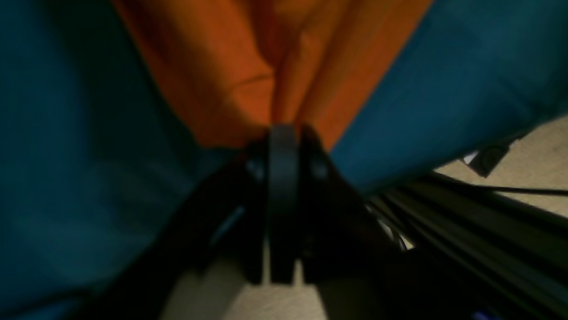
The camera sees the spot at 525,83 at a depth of 17 cm.
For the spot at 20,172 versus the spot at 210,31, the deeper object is the spot at 20,172.
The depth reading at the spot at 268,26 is 15 cm.
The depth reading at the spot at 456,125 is 17 cm.
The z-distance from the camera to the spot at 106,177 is 17 cm.
